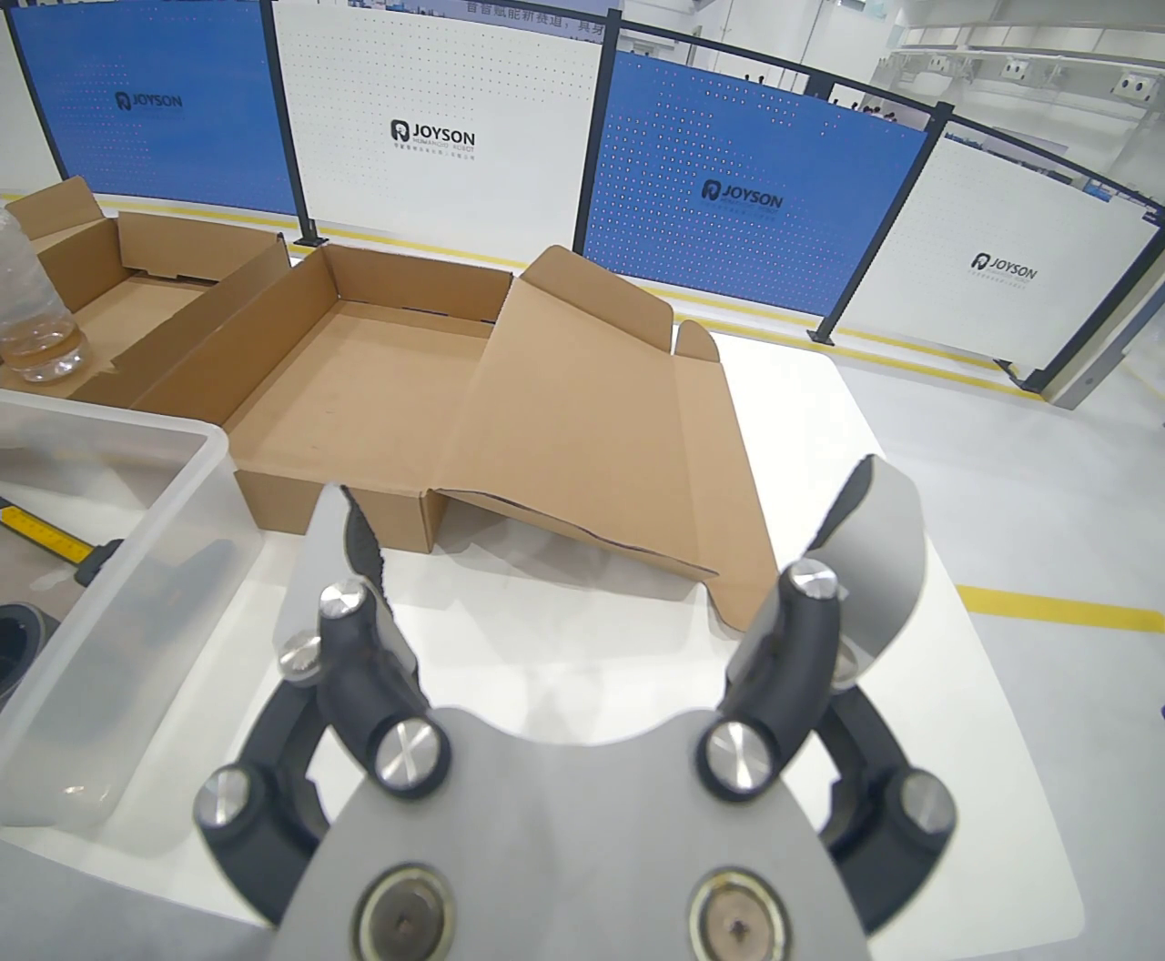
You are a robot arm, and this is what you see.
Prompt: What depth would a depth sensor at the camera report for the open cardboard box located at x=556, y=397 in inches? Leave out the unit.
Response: 14.5

